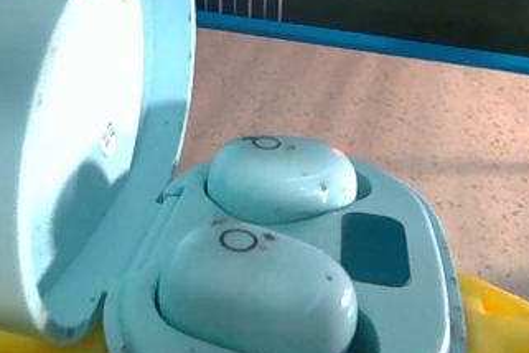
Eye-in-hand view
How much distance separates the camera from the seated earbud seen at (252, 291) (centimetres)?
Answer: 6.2 centimetres from the camera.
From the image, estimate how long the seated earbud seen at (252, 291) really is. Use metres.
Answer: I'd put the seated earbud seen at (252, 291) at 0.020 metres.
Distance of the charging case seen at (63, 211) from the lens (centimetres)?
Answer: I'd estimate 7.6 centimetres.
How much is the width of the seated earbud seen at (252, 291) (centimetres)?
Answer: Something like 1.3 centimetres.
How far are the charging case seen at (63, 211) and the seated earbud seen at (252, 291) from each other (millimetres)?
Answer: My estimate is 27 millimetres.
